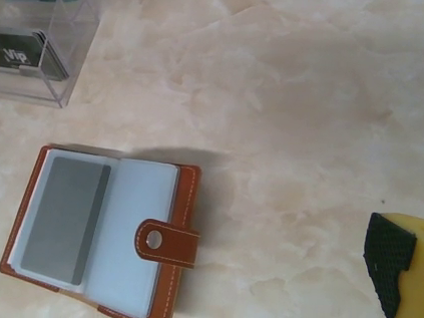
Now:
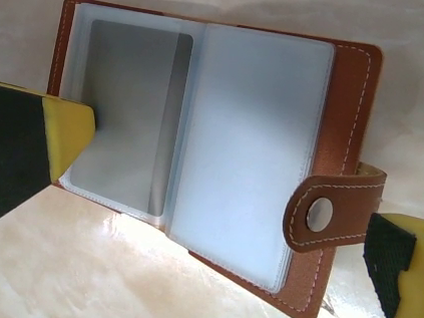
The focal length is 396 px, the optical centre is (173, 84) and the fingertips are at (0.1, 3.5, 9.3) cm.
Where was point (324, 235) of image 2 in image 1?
[160, 253]
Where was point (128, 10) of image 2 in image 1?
[77, 152]
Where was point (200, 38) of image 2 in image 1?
[116, 168]
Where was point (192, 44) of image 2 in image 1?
[110, 171]
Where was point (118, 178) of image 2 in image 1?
[55, 259]
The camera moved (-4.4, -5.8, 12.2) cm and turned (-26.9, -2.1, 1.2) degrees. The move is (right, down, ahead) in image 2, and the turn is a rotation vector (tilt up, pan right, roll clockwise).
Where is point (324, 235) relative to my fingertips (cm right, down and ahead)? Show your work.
In image 1: (160, 253)
Lens distortion: small
Corrected for the turn = (160, 253) rotated by (26.9, 2.1, -1.2) degrees = (177, 58)
Shift in y = 58 - 235 = -177 px
Pixels from centre = 58 - 84 = -26 px
Depth = (focal length * move down - pixels from centre * move ahead) / shift = (396 * (-5.8) - (-26) * 12.2) / (-177) = (-2296.8 - (-317.2)) / (-177) = -1979.6 / (-177) = 11.2 cm
Right of the camera = (x - centre x) * depth / focal length = (324 - 173) * 11.2 / 396 = 4.3 cm
Down from the camera = (y - centre y) * depth / focal length = (235 - 84) * 11.2 / 396 = 4.3 cm
Offset = (right, down, depth) - fingertips = (4.3, 4.3, 11.2) - (0.1, 3.5, 9.3) = (4.2, 0.8, 1.9) cm
Between the fingers? maybe
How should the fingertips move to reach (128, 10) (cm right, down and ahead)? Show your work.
In image 1: (77, 152)
Lens distortion: small
Corrected for the turn = (77, 152) rotated by (26.9, 2.1, -1.2) degrees = (89, -36)
Shift in y = -36 - 10 = -46 px
Pixels from centre = -36 - 84 = -120 px
Depth = (focal length * move down - pixels from centre * move ahead) / shift = (396 * (-5.8) - (-120) * 12.2) / (-46) = (-2296.8 - (-1464)) / (-46) = -832.8 / (-46) = 18.1 cm
Right of the camera = (x - centre x) * depth / focal length = (128 - 173) * 18.1 / 396 = -2.1 cm
Down from the camera = (y - centre y) * depth / focal length = (10 - 84) * 18.1 / 396 = -3.4 cm
Offset = (right, down, depth) - fingertips = (-2.1, -3.4, 18.1) - (0.1, 3.5, 9.3) = (-2.2, -6.9, 8.8) cm
Between the fingers? no
